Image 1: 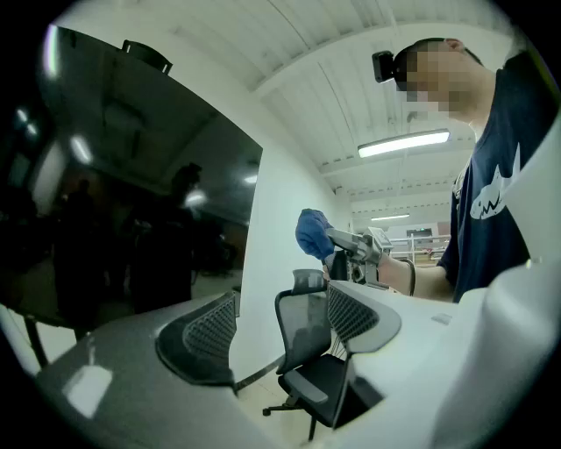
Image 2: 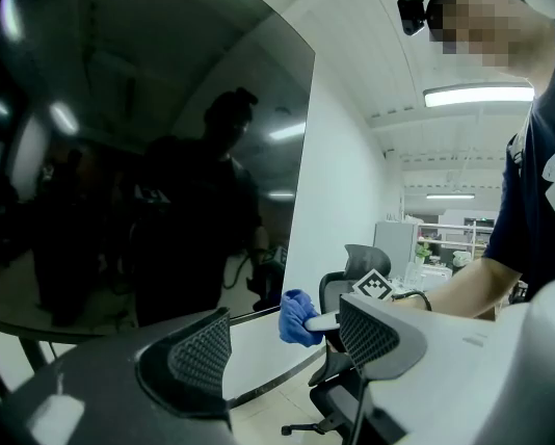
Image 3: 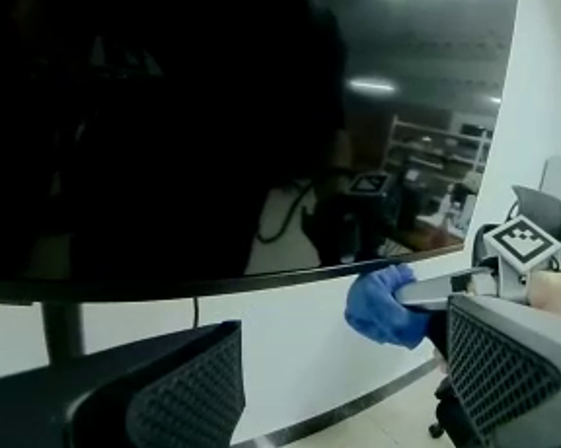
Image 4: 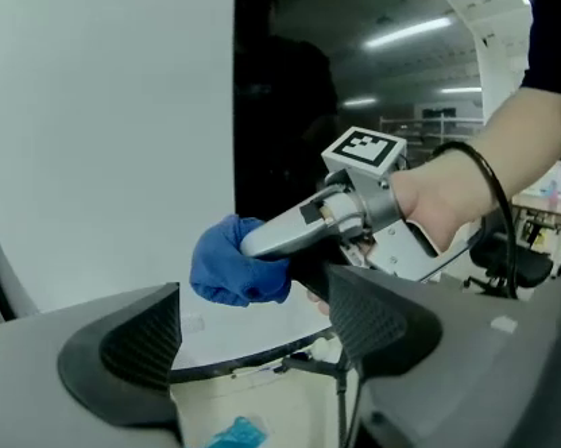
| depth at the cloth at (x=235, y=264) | 16.5 centimeters. |
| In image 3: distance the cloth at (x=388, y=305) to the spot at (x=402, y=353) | 122.2 centimeters. |
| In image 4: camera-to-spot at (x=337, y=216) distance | 17.5 centimeters. |
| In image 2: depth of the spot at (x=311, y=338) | 25.5 centimeters. |
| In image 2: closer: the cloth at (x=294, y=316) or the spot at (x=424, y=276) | The cloth at (x=294, y=316). |
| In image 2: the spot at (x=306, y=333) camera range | 25.7 centimeters. |
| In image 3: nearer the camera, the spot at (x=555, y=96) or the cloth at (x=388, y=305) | The cloth at (x=388, y=305). |
